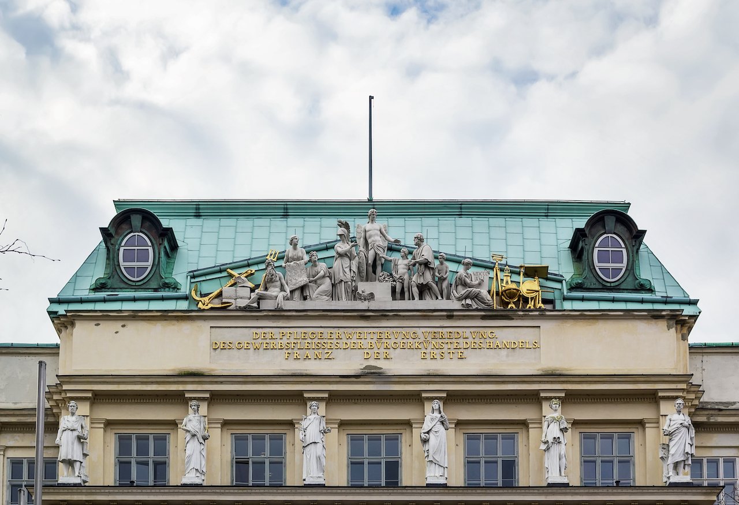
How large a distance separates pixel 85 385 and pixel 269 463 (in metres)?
5.26

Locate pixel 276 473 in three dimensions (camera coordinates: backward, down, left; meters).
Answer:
(-45.50, 5.84, 2.46)

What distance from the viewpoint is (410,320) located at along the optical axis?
4584 centimetres

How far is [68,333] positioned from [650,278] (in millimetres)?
16162

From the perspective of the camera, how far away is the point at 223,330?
46.0m

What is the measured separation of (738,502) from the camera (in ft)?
150

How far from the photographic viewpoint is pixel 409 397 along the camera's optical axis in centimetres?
4559

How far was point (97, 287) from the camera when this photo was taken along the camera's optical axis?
47625 millimetres

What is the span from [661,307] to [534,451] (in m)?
5.57

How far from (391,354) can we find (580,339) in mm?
5048

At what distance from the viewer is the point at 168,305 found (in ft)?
155

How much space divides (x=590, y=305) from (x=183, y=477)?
39.4 feet

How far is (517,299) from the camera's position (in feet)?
153

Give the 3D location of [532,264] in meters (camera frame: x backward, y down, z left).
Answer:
(-48.53, 0.33, -4.58)

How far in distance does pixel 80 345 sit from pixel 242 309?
14.5 feet

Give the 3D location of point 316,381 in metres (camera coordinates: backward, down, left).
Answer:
(-45.31, 3.38, 1.39)

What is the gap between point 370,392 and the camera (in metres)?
45.5

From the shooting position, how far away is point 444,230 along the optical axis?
5016 centimetres
